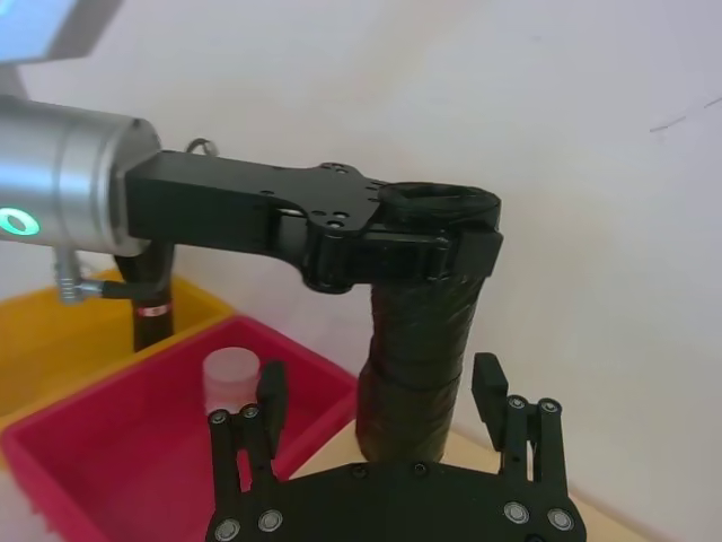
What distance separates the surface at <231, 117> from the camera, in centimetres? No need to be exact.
43 cm

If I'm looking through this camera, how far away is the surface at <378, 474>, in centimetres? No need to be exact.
11 cm

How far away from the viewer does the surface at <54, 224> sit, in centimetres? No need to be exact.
15 cm

